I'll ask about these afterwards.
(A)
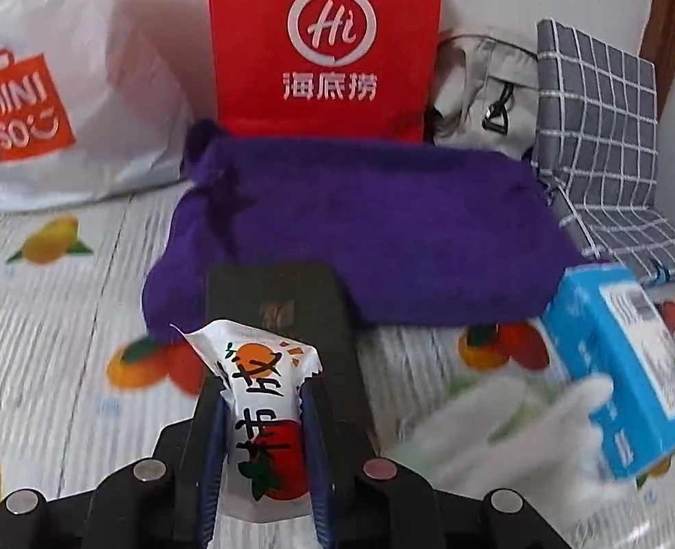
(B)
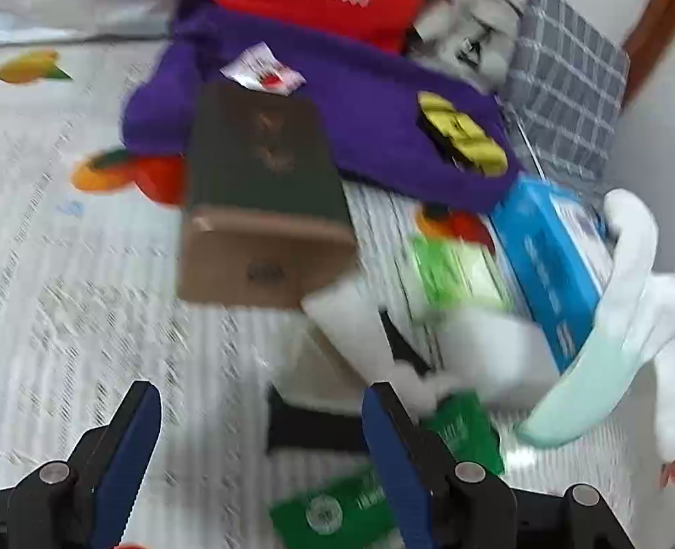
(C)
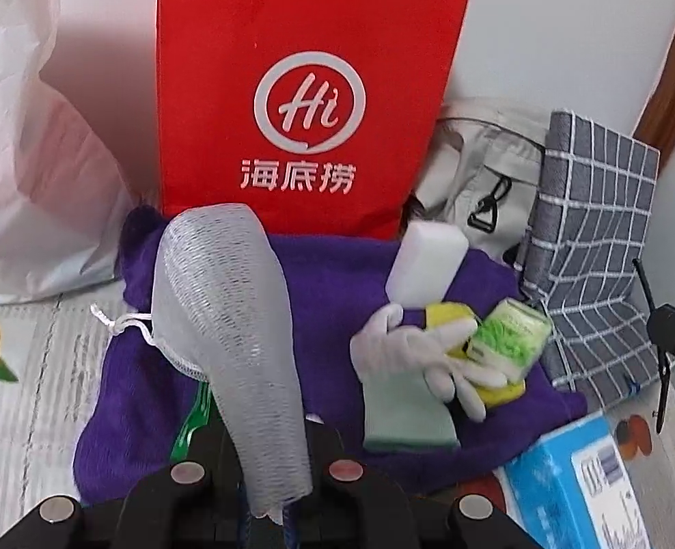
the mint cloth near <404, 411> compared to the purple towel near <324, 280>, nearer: the mint cloth
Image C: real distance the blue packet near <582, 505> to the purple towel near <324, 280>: 11.4 inches
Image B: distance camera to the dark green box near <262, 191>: 7.2 inches
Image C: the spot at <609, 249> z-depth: 17.2 inches
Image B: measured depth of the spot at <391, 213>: 12.3 inches
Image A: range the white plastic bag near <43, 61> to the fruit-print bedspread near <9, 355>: 8.9 inches
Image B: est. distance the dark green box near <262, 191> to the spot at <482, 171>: 10.2 inches
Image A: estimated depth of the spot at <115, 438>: 8.4 inches
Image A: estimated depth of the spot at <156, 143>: 14.0 inches
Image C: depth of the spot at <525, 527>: 10.4 inches
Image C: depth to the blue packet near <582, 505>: 8.9 inches
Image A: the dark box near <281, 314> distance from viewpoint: 8.6 inches
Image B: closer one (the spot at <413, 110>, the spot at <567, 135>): the spot at <413, 110>
